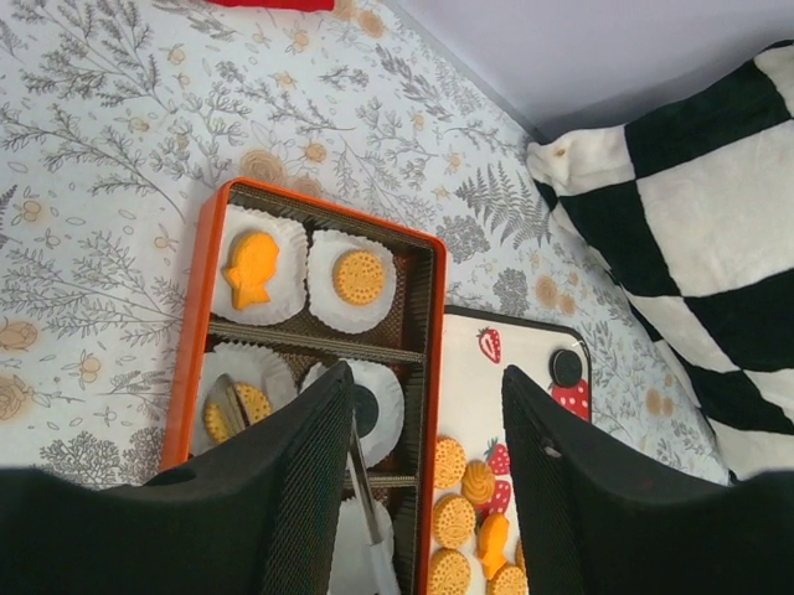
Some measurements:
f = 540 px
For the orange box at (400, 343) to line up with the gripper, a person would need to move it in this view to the right.
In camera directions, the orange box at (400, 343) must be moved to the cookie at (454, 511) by 5cm right, 16cm down and 1cm forward.
